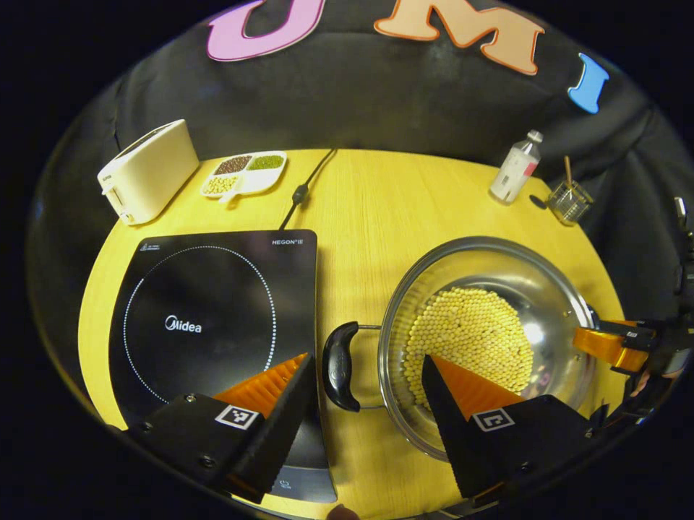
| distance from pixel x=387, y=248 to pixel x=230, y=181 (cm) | 32.2 |
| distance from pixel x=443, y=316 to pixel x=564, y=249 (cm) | 36.1 |
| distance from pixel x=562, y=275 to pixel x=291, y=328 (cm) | 30.4 |
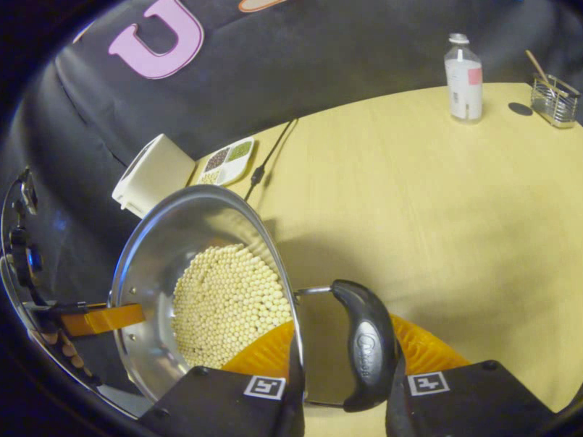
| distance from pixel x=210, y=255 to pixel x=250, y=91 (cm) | 43.3 |
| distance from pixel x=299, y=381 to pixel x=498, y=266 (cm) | 24.2 |
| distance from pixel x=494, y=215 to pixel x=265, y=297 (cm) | 28.1 |
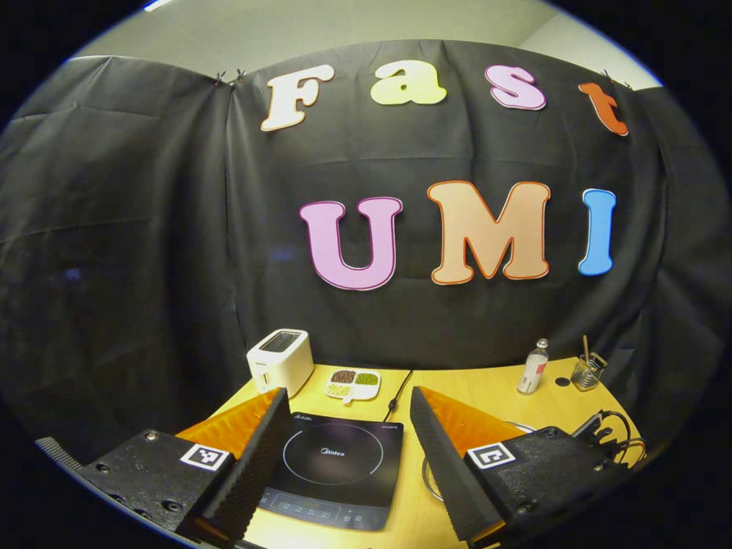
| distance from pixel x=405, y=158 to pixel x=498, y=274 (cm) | 43.0 |
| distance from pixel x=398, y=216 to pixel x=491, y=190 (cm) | 26.2 |
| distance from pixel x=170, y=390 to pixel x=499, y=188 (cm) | 118.1 |
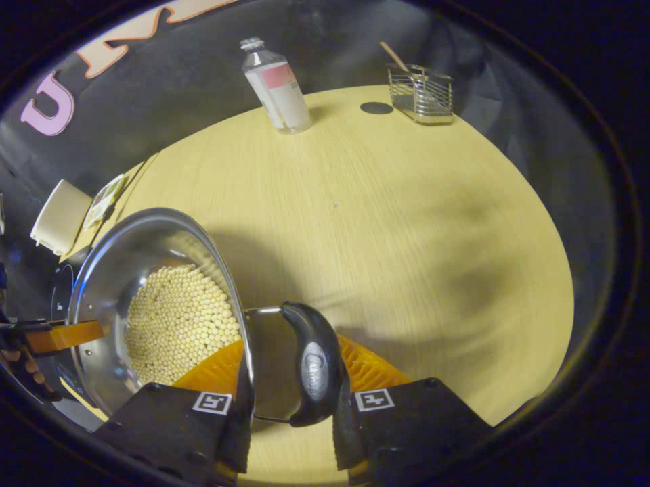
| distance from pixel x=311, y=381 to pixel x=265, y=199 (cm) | 21.1 |
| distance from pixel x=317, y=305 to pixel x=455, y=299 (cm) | 12.0 |
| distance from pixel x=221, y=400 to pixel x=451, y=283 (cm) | 18.5 |
